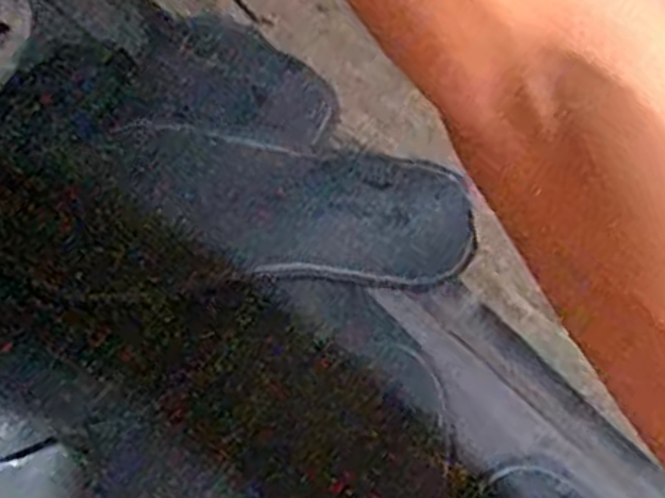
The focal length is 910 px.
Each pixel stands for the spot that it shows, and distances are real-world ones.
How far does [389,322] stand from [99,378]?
0.15 meters

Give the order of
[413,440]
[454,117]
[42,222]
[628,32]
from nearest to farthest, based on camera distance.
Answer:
[628,32] → [454,117] → [413,440] → [42,222]

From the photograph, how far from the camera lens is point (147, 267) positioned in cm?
49.7

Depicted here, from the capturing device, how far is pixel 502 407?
17.33 inches

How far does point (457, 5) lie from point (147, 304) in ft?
1.04

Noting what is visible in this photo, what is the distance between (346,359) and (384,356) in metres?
0.02

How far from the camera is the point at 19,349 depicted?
485mm

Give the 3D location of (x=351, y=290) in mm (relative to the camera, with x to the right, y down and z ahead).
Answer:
(10, 21, 470)

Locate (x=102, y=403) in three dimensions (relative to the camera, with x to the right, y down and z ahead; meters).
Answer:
(-0.118, 0.079, 0.473)

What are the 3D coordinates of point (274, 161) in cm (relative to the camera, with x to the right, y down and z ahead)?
(-3.1, -4.7, 49.5)

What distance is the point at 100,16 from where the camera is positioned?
56.3 cm

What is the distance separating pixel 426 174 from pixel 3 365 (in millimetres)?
244

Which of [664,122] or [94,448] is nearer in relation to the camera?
[664,122]

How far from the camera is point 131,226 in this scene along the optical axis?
503mm

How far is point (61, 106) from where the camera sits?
0.52m

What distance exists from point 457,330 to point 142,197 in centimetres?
18.6

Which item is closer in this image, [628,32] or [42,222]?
[628,32]

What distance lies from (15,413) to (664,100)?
1.207 feet

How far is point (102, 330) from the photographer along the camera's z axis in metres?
0.49

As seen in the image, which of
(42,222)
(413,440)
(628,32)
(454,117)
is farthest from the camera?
(42,222)

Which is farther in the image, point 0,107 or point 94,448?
point 0,107

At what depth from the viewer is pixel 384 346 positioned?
458mm

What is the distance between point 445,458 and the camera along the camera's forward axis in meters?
0.43
